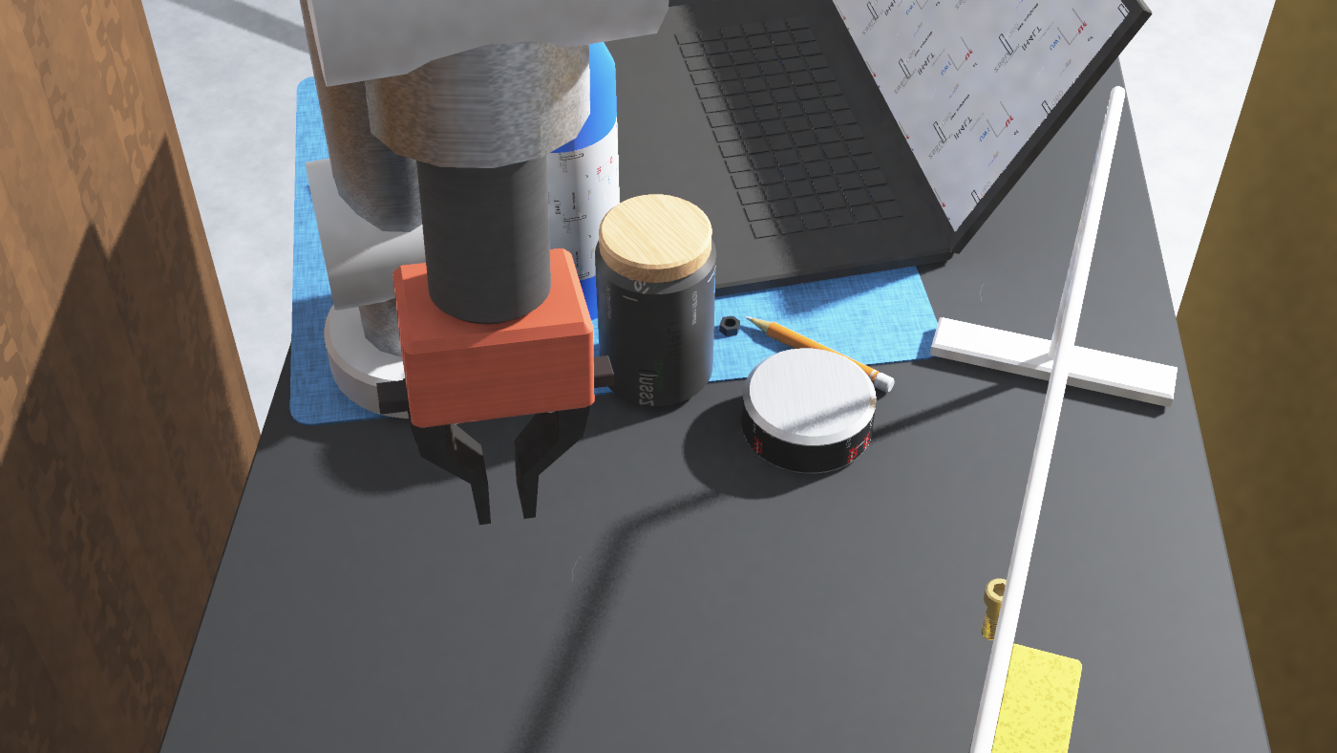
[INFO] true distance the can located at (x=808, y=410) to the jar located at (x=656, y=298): 0.121 m
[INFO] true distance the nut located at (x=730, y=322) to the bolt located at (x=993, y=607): 0.356 m
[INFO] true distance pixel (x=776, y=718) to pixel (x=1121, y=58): 2.204 m
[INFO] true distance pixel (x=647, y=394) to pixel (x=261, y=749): 0.328 m
